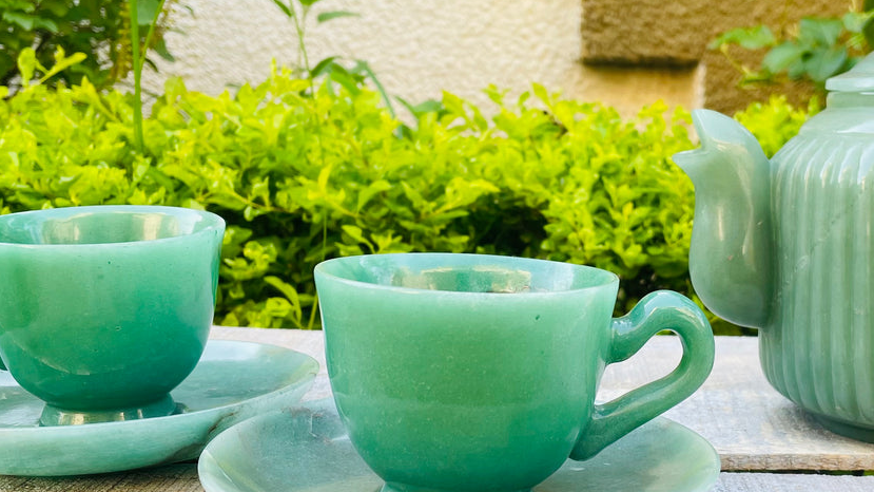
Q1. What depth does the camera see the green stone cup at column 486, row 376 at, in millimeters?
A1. 391 mm

